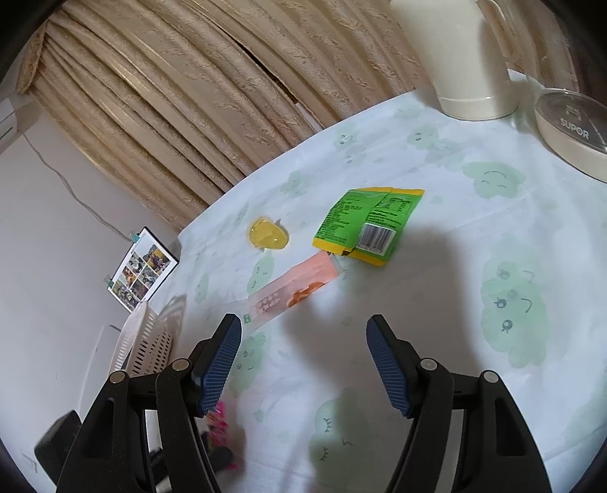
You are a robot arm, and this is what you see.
### is the point at (320, 260) more distant from the lens than the point at (385, 263)
yep

### Distance of the point at (158, 343) from the lens in millimeters? Answer in a sentence.
The scene depth at the point at (158, 343) is 289 mm.

### What's the depth of the point at (195, 371) in this frame in millimeters? Answer in a sentence.
The z-distance from the camera to the point at (195, 371) is 70 mm.

